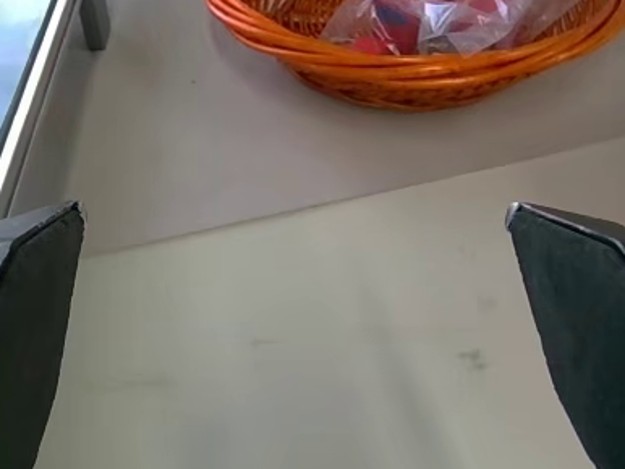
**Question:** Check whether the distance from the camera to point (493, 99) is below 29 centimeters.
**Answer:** nope

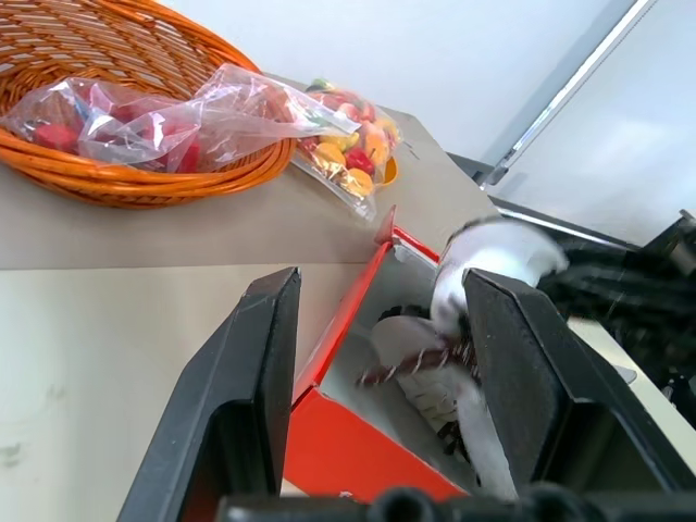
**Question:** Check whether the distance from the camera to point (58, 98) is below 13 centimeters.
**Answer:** nope

